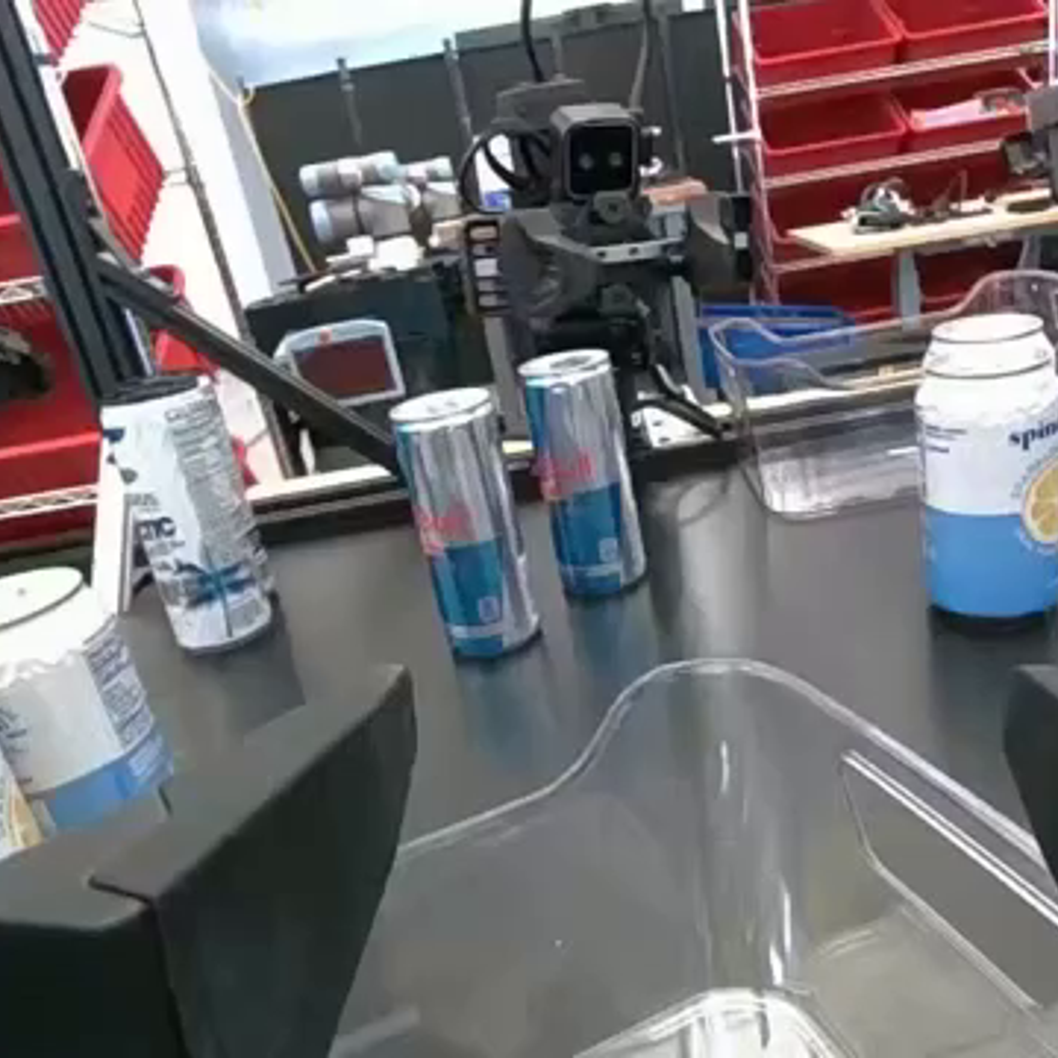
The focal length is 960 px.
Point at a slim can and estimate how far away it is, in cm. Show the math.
Location: (571, 398)
Opposite edges: (563, 352), (605, 596)
Apparent span = sqrt((605 - 563)^2 + (596 - 352)^2) = 248 px
True span: about 14.4 cm
Depth = focal length * true span / apparent span = 960 * 14.4 / 248 = 55.7 cm
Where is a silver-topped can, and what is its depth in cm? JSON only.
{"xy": [166, 427], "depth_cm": 55.7}
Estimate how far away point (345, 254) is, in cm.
312.8
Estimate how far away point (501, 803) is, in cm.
39.2
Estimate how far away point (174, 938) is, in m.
0.06
